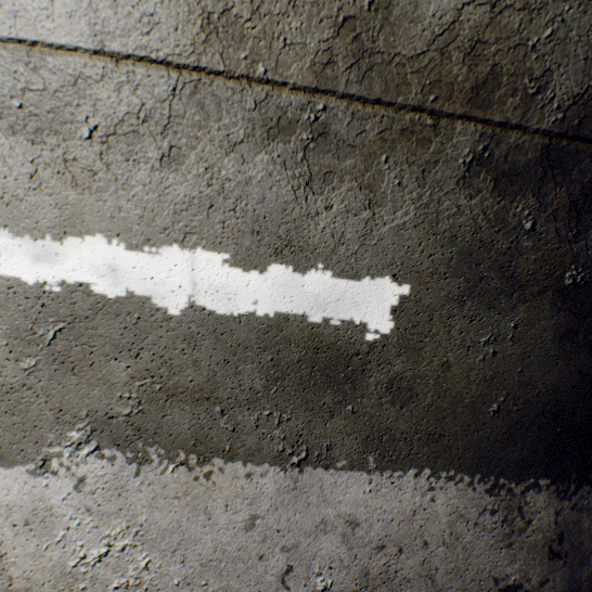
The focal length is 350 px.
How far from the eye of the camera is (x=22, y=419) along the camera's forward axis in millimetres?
867

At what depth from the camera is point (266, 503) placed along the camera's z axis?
2.97ft

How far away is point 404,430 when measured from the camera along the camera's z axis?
0.92 m

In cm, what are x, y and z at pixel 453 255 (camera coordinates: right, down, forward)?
(40, -10, 87)

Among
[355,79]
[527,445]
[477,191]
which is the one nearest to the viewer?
[355,79]

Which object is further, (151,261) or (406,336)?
(406,336)

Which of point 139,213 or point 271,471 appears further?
point 271,471

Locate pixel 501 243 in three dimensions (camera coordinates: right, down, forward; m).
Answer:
(0.52, -0.13, 0.88)

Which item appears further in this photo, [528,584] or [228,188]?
[528,584]

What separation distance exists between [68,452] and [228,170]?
80cm

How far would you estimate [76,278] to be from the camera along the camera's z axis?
84cm

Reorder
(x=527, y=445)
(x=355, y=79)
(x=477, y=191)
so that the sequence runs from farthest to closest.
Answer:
(x=527, y=445), (x=477, y=191), (x=355, y=79)

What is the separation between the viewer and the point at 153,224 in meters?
0.83

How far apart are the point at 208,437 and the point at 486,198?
92 cm

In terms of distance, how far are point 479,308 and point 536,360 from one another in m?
0.22

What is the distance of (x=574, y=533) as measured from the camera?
98 centimetres

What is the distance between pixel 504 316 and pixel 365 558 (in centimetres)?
76

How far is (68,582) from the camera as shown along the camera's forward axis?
2.90 feet

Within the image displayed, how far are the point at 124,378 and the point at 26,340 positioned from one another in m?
0.25

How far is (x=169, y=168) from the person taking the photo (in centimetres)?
81

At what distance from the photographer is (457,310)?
89cm

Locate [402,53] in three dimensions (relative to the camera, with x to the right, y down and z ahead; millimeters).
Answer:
(234, -528, 773)

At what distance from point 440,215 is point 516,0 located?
451mm
